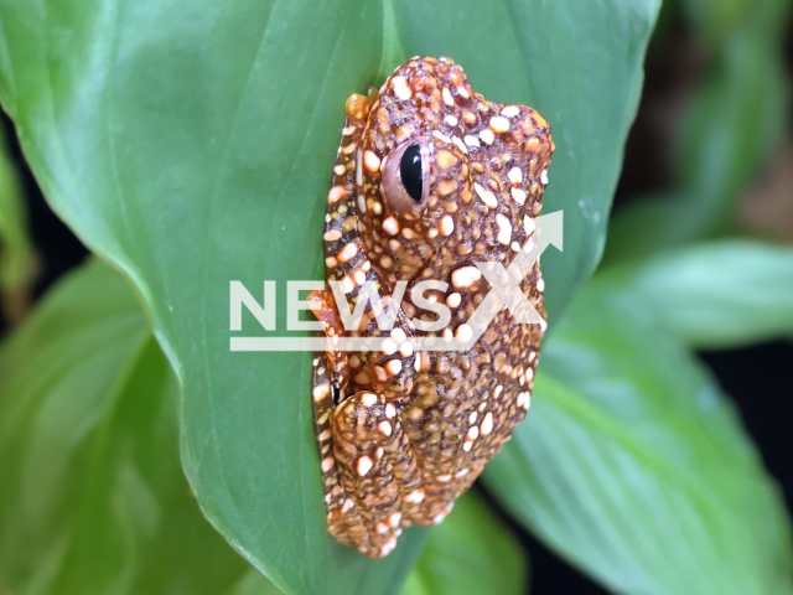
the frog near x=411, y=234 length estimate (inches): 2
